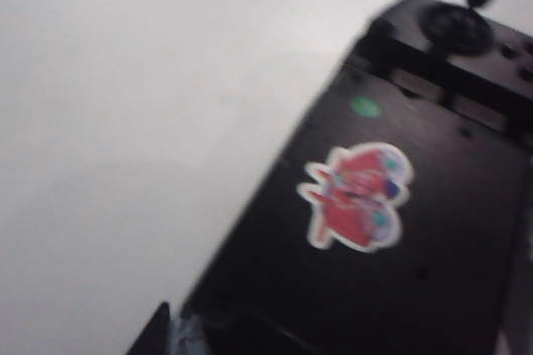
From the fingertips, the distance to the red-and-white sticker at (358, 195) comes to 9 cm.
